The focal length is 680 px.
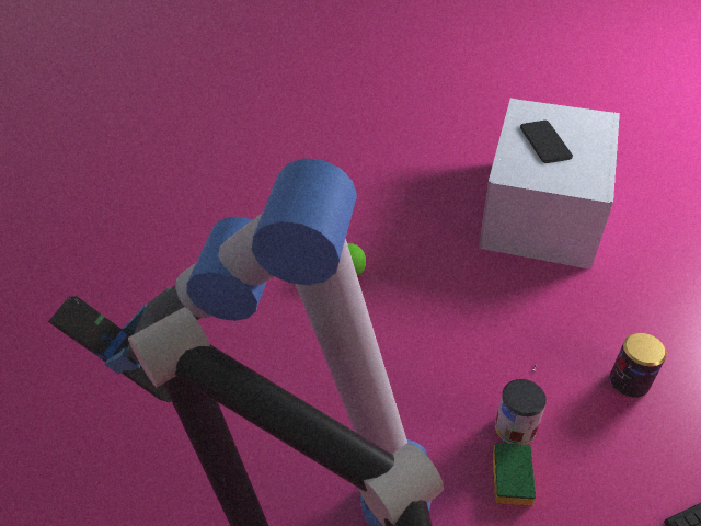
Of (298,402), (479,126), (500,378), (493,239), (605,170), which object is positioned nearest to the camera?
(298,402)

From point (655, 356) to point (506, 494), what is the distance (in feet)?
1.200

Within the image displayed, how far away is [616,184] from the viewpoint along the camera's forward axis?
66.42 inches

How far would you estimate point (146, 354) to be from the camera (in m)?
0.697

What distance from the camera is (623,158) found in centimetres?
175.7

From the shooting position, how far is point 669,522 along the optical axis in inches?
43.11

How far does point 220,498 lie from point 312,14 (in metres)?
1.886

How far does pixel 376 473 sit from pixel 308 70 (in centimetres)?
163.2

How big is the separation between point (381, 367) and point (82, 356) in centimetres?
78.6

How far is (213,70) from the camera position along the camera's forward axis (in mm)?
2121

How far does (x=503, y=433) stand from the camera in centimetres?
120.0

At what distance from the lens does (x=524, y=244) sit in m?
1.503

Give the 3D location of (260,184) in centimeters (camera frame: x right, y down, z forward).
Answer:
(-23.1, -20.0, 173.3)

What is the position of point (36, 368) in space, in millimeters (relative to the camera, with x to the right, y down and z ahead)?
(-631, 212, 1362)

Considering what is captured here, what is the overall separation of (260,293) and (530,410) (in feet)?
1.838

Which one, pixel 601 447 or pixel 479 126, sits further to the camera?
pixel 479 126

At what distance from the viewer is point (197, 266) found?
31.72 inches

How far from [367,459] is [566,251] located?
93.1 centimetres

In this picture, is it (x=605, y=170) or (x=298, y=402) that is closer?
(x=298, y=402)

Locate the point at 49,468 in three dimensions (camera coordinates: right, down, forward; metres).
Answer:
(-0.537, 0.367, 1.211)

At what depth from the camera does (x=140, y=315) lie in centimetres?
95.2

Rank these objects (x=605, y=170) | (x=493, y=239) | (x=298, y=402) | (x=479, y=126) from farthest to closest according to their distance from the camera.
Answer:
(x=479, y=126)
(x=493, y=239)
(x=605, y=170)
(x=298, y=402)
